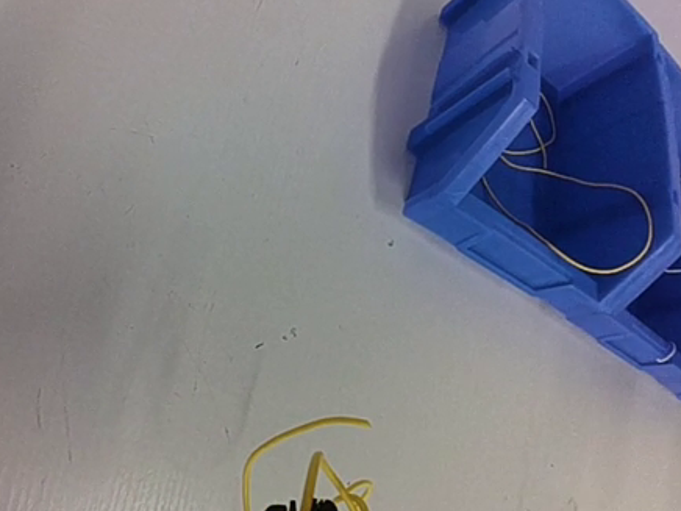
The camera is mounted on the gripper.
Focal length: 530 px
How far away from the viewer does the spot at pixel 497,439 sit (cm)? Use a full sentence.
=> Relative to the camera, the spot at pixel 497,439 sits at a depth of 32.6 cm.
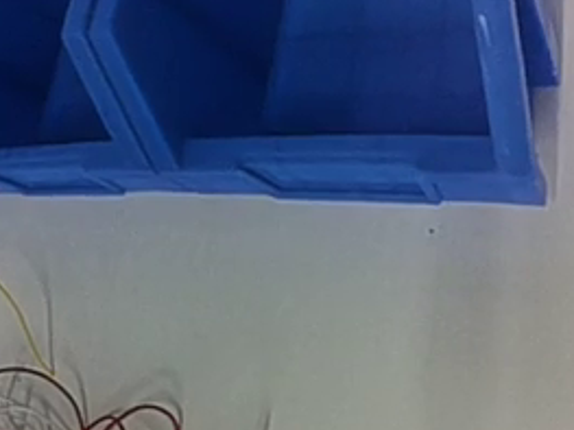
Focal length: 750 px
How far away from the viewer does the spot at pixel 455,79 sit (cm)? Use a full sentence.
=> Relative to the camera, the spot at pixel 455,79 sits at a depth of 31.8 cm.
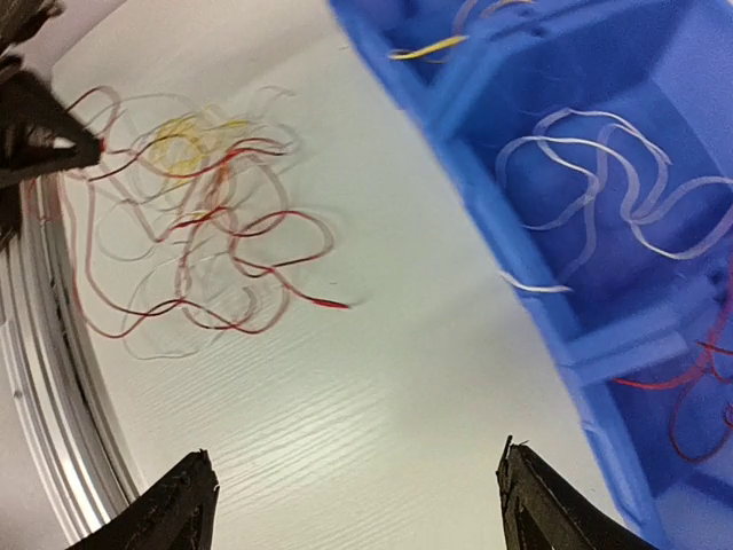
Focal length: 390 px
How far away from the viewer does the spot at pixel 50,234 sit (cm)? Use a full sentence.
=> Relative to the camera, the spot at pixel 50,234 sits at a depth of 33.8 cm.
